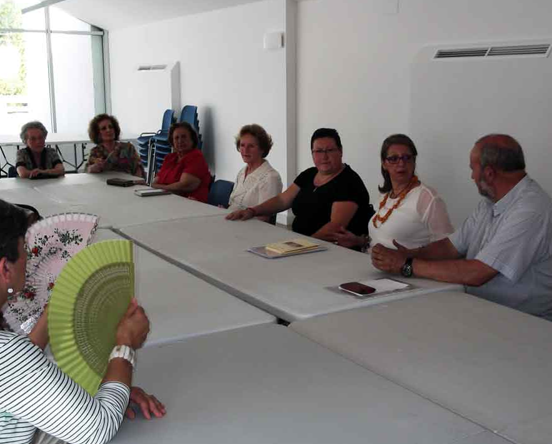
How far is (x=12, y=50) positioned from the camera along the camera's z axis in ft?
37.6

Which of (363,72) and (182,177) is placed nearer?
(182,177)

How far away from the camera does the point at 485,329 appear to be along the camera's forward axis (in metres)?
2.10

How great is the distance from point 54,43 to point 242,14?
5.25 m

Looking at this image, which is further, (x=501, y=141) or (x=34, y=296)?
(x=501, y=141)

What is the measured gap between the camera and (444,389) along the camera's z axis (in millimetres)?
1682

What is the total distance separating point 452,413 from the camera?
1.56 m

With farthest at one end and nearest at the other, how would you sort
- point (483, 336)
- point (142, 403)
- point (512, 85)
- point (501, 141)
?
1. point (512, 85)
2. point (501, 141)
3. point (483, 336)
4. point (142, 403)

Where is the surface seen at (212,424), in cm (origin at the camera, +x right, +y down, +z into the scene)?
(-14, 46, 151)

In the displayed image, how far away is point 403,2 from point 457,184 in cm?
172

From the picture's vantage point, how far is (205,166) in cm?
549

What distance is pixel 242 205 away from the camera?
15.2ft

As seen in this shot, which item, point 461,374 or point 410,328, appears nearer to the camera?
point 461,374

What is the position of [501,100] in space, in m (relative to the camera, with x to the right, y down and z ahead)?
(1.69, -0.92, 5.03)

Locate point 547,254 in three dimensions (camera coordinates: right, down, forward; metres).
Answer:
(1.05, 0.13, 2.61)

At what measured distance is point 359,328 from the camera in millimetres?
2116

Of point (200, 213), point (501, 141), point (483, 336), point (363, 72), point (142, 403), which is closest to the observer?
point (142, 403)

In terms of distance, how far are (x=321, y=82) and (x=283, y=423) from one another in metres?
5.76

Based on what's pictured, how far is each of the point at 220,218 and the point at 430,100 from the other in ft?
8.03

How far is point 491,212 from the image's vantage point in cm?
283

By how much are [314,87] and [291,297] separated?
16.2 ft

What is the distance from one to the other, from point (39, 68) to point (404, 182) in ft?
32.6

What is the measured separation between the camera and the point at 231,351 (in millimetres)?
1941
